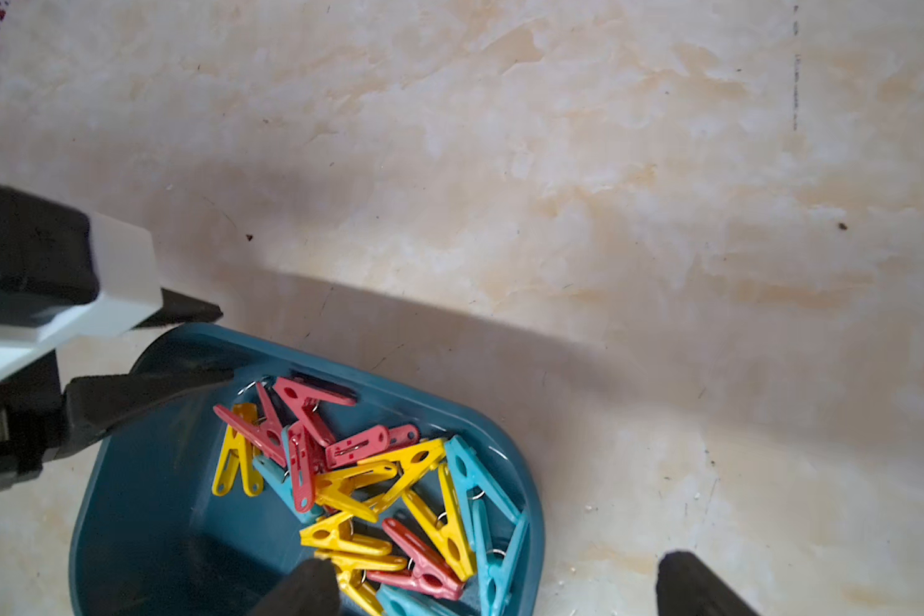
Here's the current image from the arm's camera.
**Question:** If you slide a sheet of paper up over the printed photo from its bottom edge, which of the red clothespin near (432, 578) or the yellow A-shaped plastic clothespin near (340, 482) gets hidden first? Answer in JSON.
**Answer:** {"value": "the red clothespin"}

**Question:** Trimming the image from the top edge downward, which of the yellow A-shaped plastic clothespin near (340, 482) or the red clothespin near (432, 578) stays visible longer? Answer in JSON.
**Answer:** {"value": "the red clothespin"}

